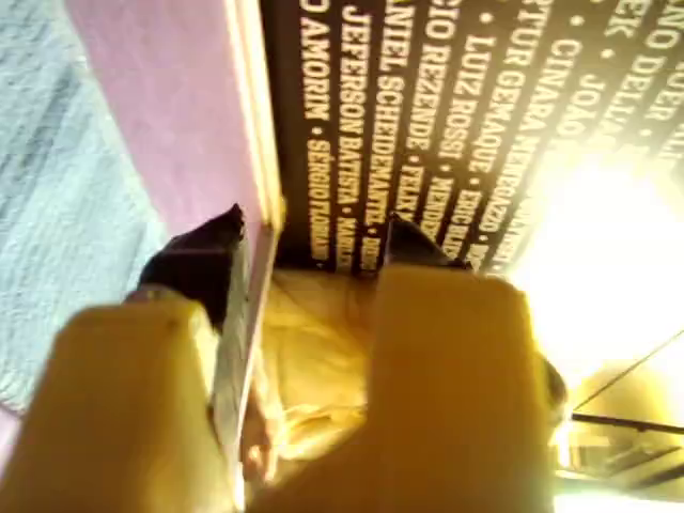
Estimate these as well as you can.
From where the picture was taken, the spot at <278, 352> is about 106.3 centimeters away.
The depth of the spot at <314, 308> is 104.8 centimeters.
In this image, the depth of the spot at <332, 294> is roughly 105.2 centimeters.
